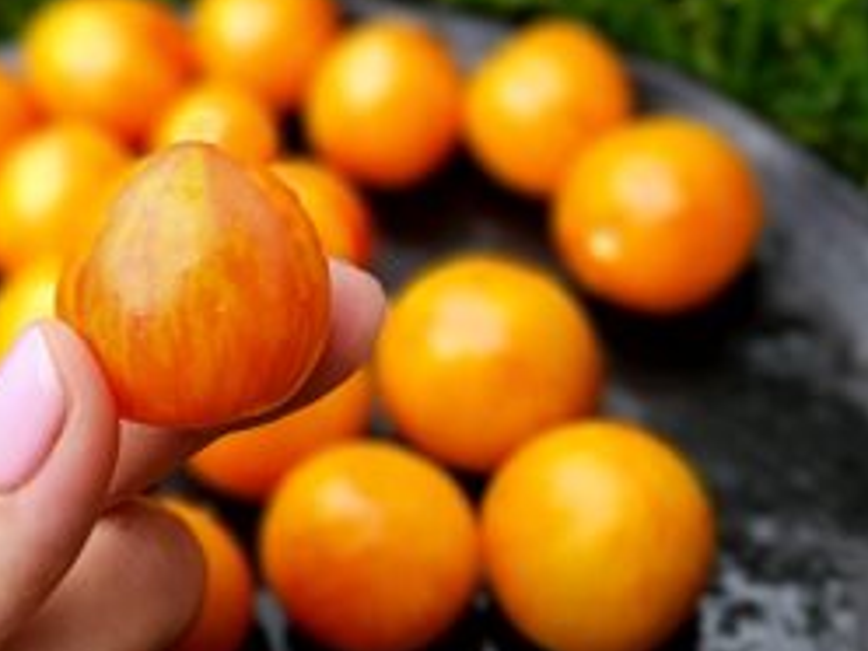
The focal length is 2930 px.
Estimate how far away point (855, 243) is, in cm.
43.9
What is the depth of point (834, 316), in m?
0.434
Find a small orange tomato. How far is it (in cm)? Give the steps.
Location: (201, 292)
Endpoints: (190, 141), (208, 425)
Size in pixels = √((208 − 190)² + (425 − 141)²) = 285 px
True size ≈ 3.0 cm
Distance from the camera = focal length × true size / size in pixels = 2930 × 3.0 / 285 = 30.8 cm
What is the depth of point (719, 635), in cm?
40.3
